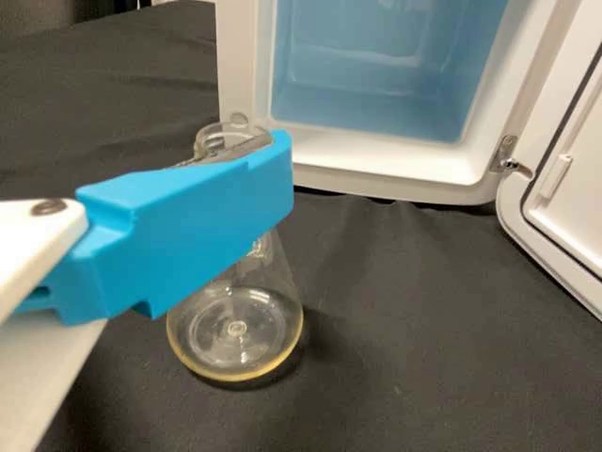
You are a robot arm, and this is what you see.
Operator: Estimate the true distance between the surface at (469,184) and the surface at (497,276). Don't use digits.
Robot: Nine centimetres.
Operator: Does the gap between the lens and the surface at (168,72) exceed 30 centimetres? (yes/no)
Robot: Yes.
Operator: Not the pixel distance, the real one: how far is the surface at (560,318) from the surface at (196,358)? Don't use digits.
Robot: Twenty-five centimetres.
